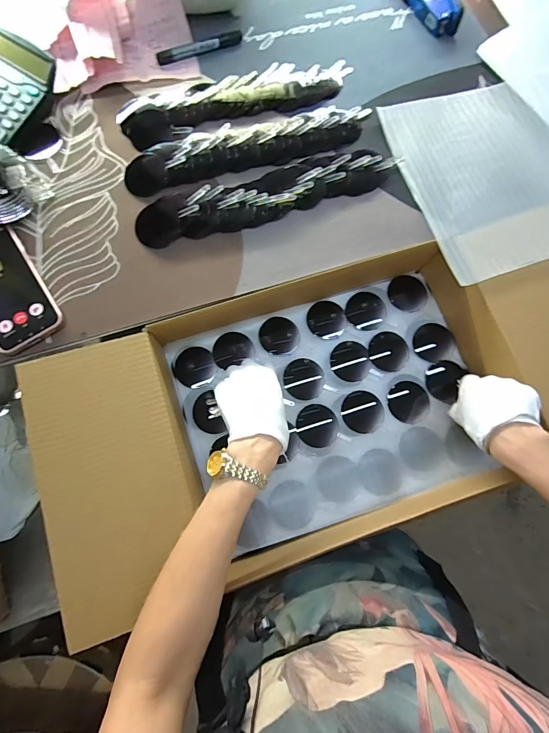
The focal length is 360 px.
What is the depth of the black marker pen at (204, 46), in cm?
52.6
